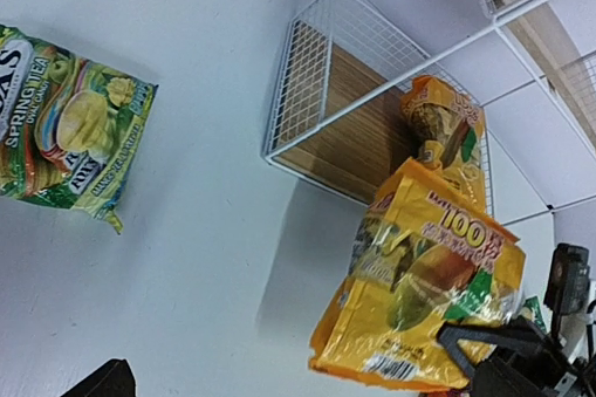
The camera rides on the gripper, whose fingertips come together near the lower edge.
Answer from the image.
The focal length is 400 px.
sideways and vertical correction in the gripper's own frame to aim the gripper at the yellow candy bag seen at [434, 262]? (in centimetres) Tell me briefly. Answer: Go 9.6 cm to the right and 8.6 cm down.
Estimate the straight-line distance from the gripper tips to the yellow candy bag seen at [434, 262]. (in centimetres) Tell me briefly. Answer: Around 21.2 cm, I'd say.
